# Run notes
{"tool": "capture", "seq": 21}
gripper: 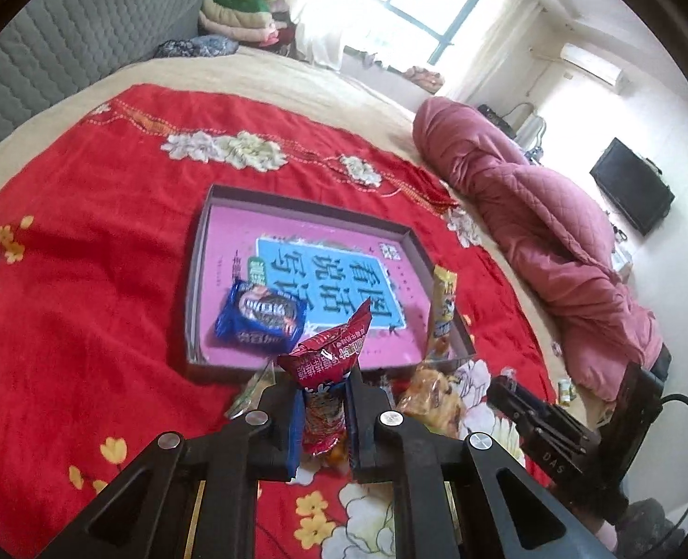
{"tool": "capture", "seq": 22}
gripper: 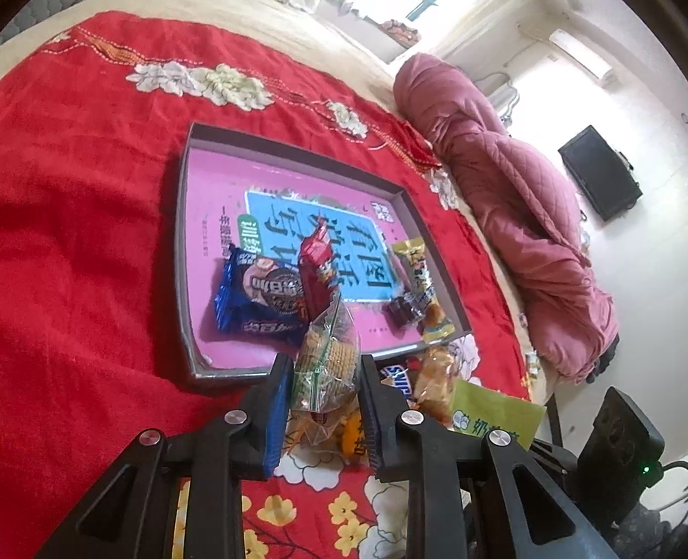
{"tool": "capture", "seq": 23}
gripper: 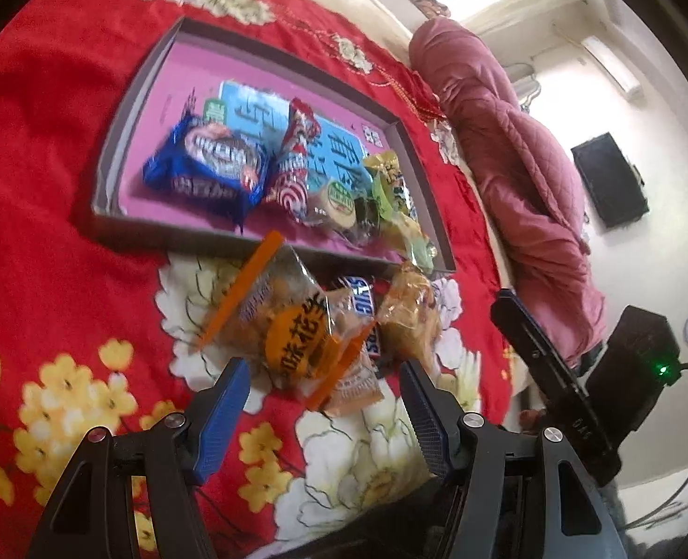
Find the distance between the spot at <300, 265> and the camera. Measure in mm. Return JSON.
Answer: {"estimate_mm": 138}
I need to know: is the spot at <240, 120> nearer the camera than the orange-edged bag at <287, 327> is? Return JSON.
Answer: {"estimate": false}
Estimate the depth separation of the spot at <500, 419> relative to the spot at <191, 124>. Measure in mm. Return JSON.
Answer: {"estimate_mm": 205}
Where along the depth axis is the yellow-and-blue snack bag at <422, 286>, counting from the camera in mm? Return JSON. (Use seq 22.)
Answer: {"estimate_mm": 299}
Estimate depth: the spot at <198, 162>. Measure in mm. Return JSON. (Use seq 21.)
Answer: {"estimate_mm": 353}
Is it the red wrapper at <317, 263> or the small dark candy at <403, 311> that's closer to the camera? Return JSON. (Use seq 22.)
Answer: {"estimate": "red wrapper"}
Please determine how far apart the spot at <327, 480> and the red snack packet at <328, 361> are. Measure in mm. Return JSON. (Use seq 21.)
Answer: {"estimate_mm": 154}
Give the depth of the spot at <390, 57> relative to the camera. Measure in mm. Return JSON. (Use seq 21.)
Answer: {"estimate_mm": 2307}
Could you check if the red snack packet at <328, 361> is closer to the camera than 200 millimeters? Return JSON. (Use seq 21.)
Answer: {"estimate": true}
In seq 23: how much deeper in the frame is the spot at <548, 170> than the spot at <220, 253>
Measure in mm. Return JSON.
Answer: {"estimate_mm": 431}
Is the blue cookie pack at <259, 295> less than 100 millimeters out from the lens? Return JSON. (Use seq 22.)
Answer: {"estimate": false}
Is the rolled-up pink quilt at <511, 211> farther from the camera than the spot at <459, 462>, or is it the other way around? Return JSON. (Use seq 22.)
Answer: {"estimate": "rolled-up pink quilt at <511, 211>"}
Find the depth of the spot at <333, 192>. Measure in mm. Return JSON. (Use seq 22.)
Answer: {"estimate_mm": 335}
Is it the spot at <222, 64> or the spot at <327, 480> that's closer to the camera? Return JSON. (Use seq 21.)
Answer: {"estimate": "spot at <327, 480>"}
